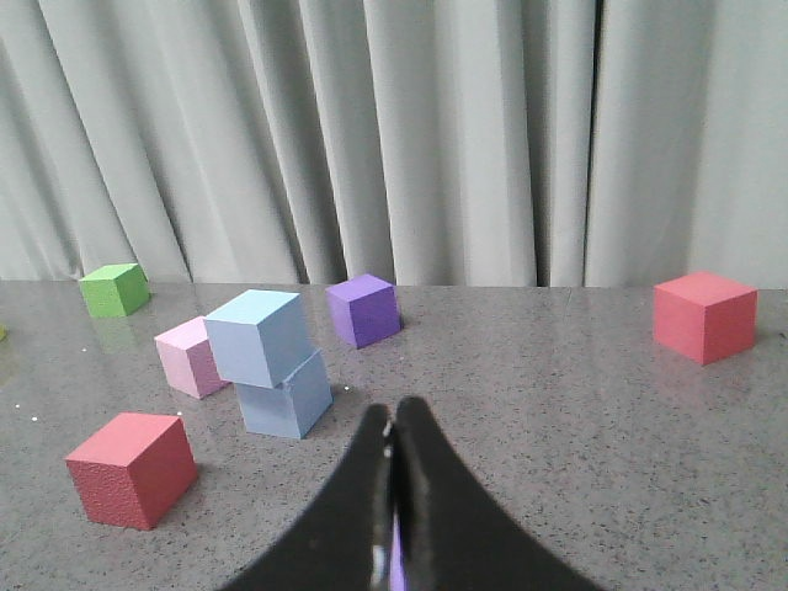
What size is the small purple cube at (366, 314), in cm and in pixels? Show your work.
Actual size ~ 8.2 cm
Edges: (355, 277), (375, 343)
Apparent size = sqrt((375 - 355)**2 + (343 - 277)**2) = 69 px
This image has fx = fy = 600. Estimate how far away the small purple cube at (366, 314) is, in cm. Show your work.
Depth = focal length * actual size / apparent size = 600 * 8.2 / 69 = 71.3 cm
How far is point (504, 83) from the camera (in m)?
0.683
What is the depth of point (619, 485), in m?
0.432
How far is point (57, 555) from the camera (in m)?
0.450
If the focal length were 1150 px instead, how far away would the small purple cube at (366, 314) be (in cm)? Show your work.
Depth = focal length * actual size / apparent size = 1150 * 8.2 / 69 = 136.7 cm
